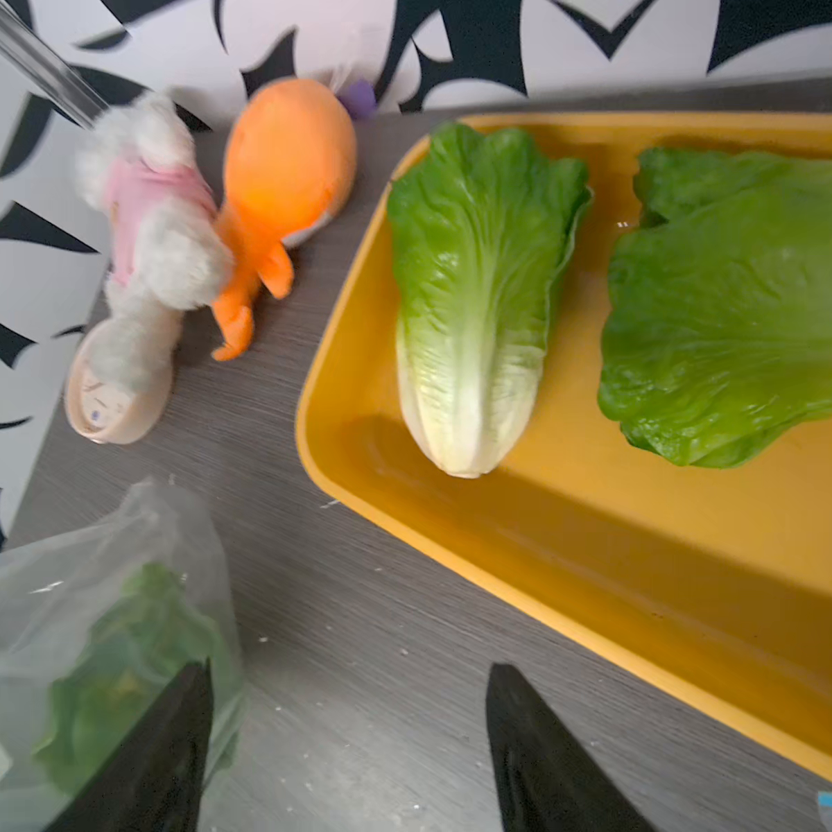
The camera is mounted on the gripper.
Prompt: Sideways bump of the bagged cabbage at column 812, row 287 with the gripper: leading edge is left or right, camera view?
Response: Right

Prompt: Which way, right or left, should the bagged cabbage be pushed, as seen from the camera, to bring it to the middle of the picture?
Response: Left

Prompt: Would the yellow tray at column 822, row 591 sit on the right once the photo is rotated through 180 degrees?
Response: No

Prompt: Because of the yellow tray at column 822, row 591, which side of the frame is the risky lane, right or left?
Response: Right

